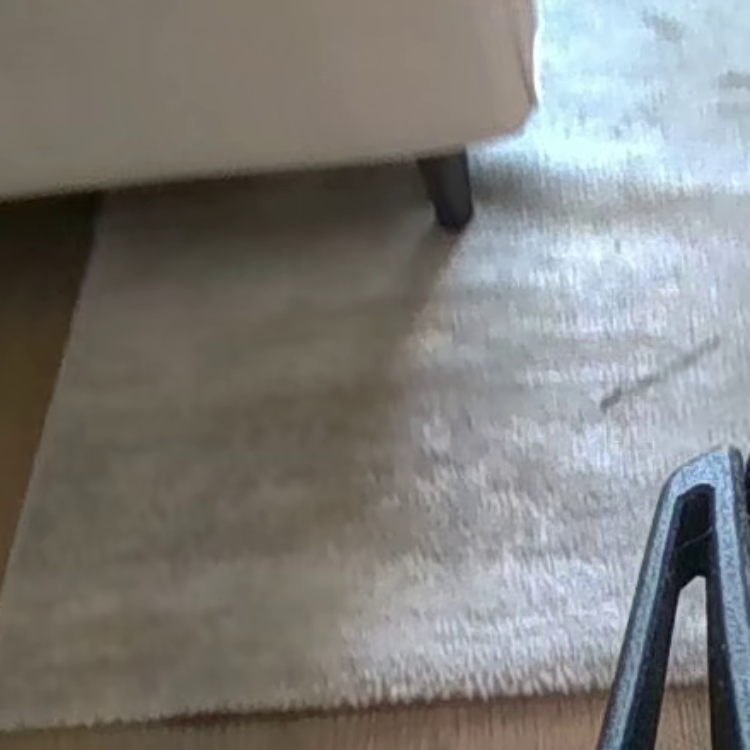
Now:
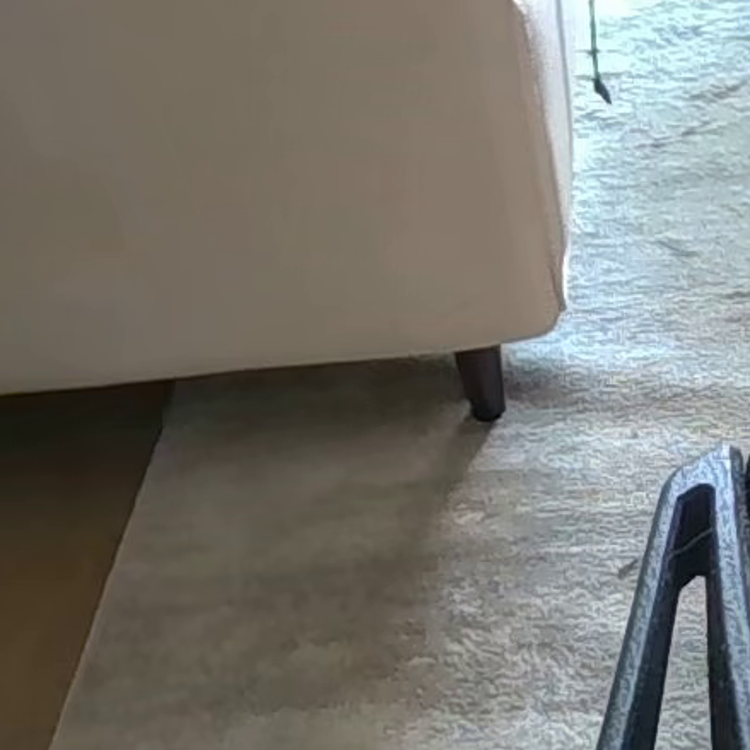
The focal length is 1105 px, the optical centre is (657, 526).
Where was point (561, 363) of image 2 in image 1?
[534, 161]
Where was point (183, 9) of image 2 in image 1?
out of view
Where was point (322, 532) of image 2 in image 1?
[276, 359]
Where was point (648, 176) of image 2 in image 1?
out of view
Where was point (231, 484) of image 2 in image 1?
[174, 304]
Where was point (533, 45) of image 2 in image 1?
out of view
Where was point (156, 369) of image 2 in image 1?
[74, 177]
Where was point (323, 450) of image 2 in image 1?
[273, 264]
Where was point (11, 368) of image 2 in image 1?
out of view
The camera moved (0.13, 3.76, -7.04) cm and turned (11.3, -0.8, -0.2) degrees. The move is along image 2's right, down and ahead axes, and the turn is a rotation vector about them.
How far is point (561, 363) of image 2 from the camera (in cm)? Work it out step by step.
Match in image 1: (534, 161)
Lens distortion: small
With the camera's turn undone = (534, 161) rotated by (-11.3, 0.8, 0.2) degrees = (555, 391)
Disparity in y = 391 - 363 = 28 px
Pixels from centre = 391 - 526 = -135 px
Depth = (focal length * move down - pixels from centre * move ahead) / disparity = (1105 * 3.76 - (-135) * (-7.04)) / 28 = (4154.8 - 950.4) / 28 = 3204.4 / 28 = 114.4 cm
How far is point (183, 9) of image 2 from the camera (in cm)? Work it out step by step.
Match in image 1: out of view, so can't triangulate
Depth by eye ≈ 72.0 cm
